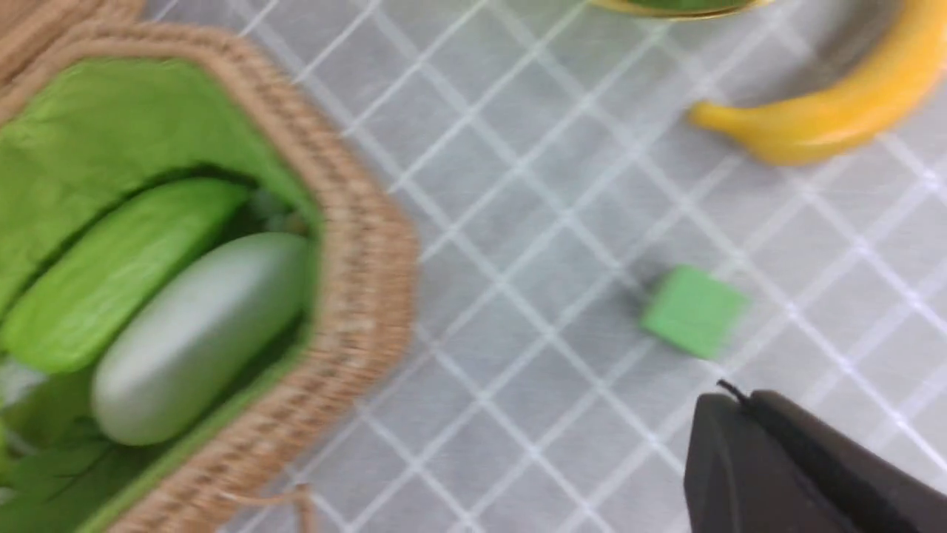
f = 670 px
(1) Is the small green cube located at (695, 309)'s width under 5 centimetres?
Solution: Yes
(2) Which is at less depth: the woven basket located at (370, 245) or the small green cube located at (695, 309)? Reply in plain English.
Solution: Of the woven basket located at (370, 245) and the small green cube located at (695, 309), nearest the camera position is the woven basket.
